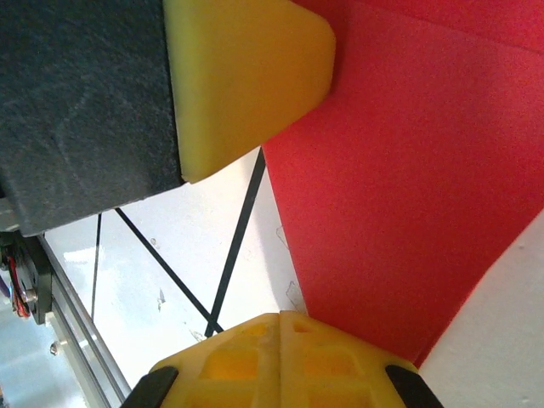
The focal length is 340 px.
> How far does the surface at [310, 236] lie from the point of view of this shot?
The surface at [310, 236] sits about 8.6 cm away.
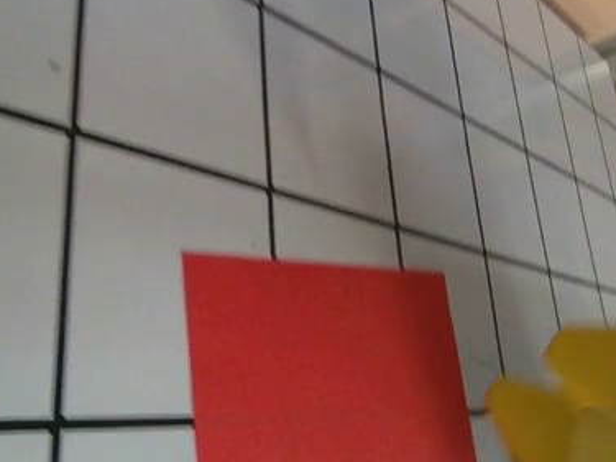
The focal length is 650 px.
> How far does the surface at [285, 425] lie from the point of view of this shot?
The surface at [285, 425] sits about 27.0 cm away.
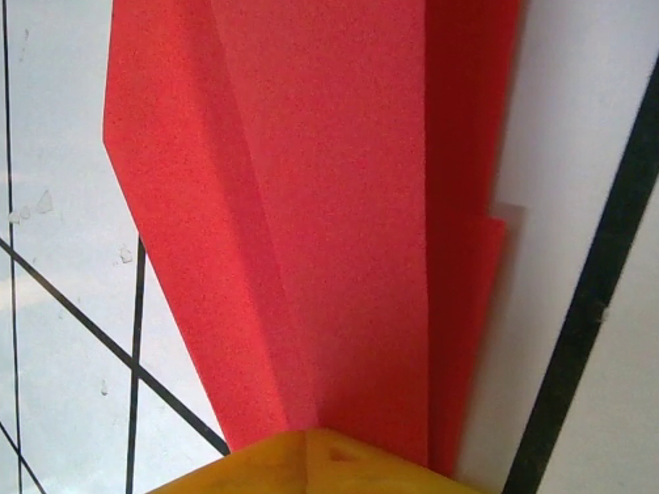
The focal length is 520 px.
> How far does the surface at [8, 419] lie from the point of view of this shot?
The surface at [8, 419] sits about 23.1 cm away.
